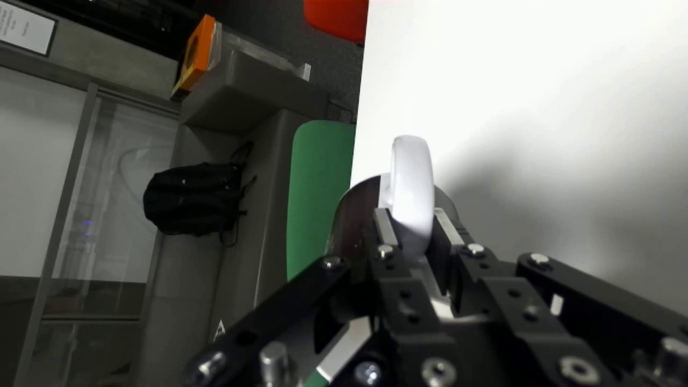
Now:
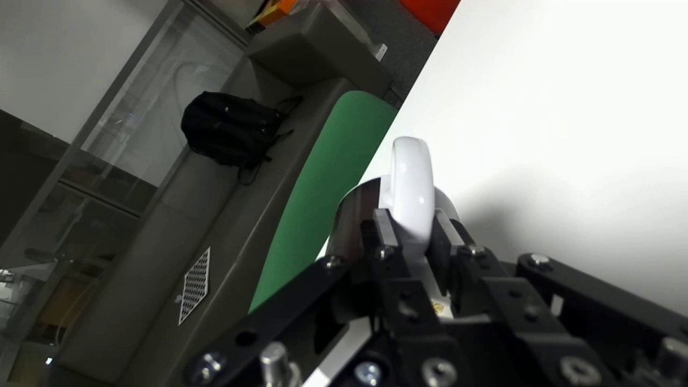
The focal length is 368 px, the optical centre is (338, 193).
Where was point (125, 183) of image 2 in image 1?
[110, 291]
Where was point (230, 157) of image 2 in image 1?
[205, 225]
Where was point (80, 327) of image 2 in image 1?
out of view
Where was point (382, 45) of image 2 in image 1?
[305, 65]
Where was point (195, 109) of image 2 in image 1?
[154, 193]
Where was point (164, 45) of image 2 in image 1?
[97, 144]
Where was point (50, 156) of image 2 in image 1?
[19, 296]
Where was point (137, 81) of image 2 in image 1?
[84, 188]
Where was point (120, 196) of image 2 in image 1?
[110, 307]
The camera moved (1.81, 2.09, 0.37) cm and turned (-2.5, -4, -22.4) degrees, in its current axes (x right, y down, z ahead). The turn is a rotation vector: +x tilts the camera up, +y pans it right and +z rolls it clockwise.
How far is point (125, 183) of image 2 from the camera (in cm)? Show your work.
In image 1: (110, 291)
Lens distortion: small
Corrected for the turn = (110, 291) rotated by (2.5, 4, 22.4) degrees = (129, 186)
Disparity in x = 129 − 125 = 4 px, too small to triangulate
Estimated depth ≈ 228.7 cm
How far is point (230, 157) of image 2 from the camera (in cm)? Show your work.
In image 1: (205, 225)
Lens distortion: small
Corrected for the turn = (205, 225) rotated by (2.5, 4, 22.4) degrees = (234, 162)
Disparity in y = 162 − 157 = 5 px, too small to triangulate
Estimated depth ≈ 176.7 cm
